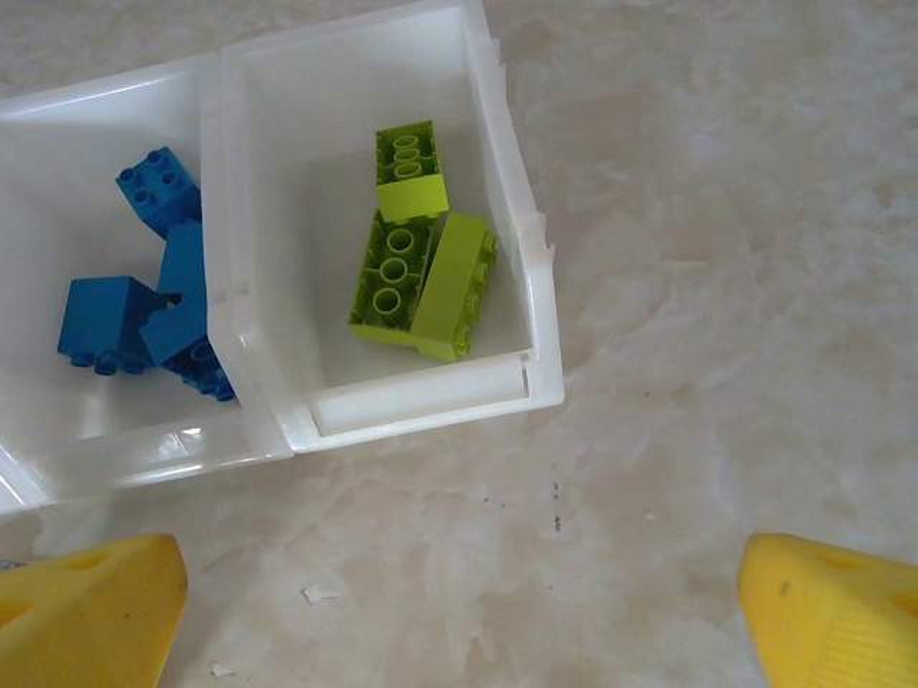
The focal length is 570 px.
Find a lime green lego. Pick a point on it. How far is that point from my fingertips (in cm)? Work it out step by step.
Where the fingertips would meet: pixel (463, 563), depth: about 9.3 cm
Lime green lego: pixel (396, 261), depth: about 27.4 cm
Ahead = object depth - fingertip depth = 27.4 - 9.3 = 18.1 cm
Right of the fingertips: about -3.1 cm
Down from the fingertips: about -7.8 cm
Distance = sqrt(ahead^2 + right^2 + down^2) = sqrt(18.1^2 + (-3.1)^2 + (-7.8)^2) = 20.0 cm
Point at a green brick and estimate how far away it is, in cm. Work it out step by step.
Location: (466, 250)
Edges: (434, 357), (475, 216)
Span in the image = sqrt((475 - 434)^2 + (357 - 216)^2) = 147 px
Actual span: about 6.9 cm
Depth = focal length * actual span / span in the image = 570 * 6.9 / 147 = 26.8 cm
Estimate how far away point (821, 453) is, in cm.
24.8
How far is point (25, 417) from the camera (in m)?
0.243
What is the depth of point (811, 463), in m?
0.248
